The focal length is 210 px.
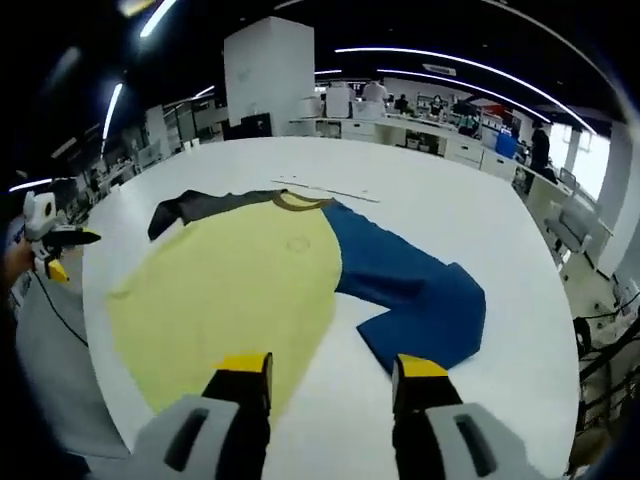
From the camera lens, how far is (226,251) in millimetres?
300

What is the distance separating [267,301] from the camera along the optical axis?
9.12 inches

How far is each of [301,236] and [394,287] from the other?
161mm

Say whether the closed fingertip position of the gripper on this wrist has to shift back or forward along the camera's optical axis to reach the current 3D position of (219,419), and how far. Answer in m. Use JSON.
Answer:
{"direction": "back", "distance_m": 0.082}

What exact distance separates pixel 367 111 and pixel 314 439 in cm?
244.6

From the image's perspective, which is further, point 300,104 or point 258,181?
point 300,104

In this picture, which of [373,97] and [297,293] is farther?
[373,97]

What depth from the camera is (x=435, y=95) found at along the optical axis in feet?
11.850

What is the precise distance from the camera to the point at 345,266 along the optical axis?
0.268 meters

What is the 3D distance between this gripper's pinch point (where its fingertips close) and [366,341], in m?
0.077

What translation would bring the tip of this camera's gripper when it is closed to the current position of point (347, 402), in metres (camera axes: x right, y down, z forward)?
(0.004, 0.069, 0.023)

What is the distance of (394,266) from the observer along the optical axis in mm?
266

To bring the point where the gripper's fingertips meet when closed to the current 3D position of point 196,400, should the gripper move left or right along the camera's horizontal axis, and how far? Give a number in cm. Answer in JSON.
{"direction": "left", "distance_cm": 5.8}

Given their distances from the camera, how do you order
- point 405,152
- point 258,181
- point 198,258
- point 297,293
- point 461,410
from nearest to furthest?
point 461,410, point 297,293, point 198,258, point 258,181, point 405,152

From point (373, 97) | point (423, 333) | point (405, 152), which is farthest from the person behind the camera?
point (373, 97)

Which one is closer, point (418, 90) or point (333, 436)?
point (333, 436)

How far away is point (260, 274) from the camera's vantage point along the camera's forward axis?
0.263 m

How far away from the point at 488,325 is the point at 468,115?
18.323 feet

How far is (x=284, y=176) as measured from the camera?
54.0 cm

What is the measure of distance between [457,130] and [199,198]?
15.992ft

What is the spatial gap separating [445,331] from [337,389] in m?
0.121

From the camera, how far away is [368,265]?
26.8 centimetres

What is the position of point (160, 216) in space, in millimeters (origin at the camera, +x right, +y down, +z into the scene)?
(-383, -95, 357)

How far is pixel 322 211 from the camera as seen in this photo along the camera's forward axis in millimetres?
376

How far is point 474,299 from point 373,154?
68.2 centimetres

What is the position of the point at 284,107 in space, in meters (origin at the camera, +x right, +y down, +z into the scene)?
(-0.590, -1.981, 2.201)

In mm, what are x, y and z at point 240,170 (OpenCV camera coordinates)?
(-300, -297, 622)
